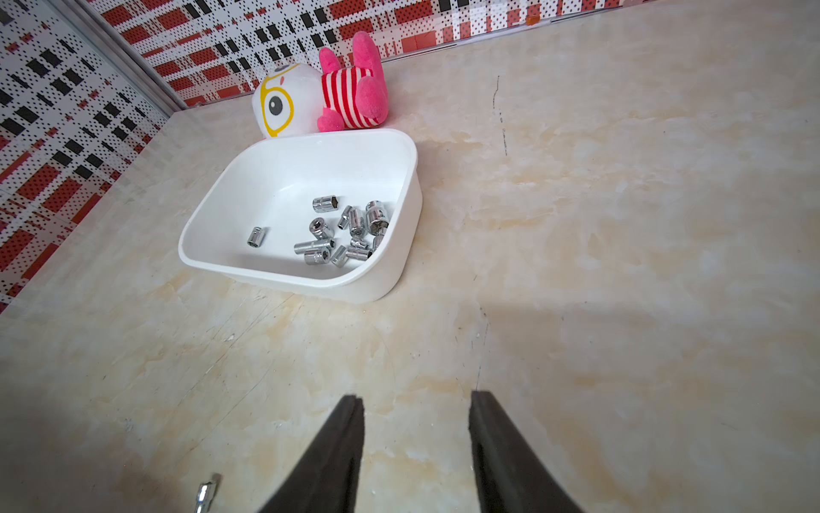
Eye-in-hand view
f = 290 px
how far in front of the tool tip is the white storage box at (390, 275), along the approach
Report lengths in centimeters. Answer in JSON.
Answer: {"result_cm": 15.3}
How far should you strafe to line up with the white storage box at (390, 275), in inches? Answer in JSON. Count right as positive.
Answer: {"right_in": -0.8}
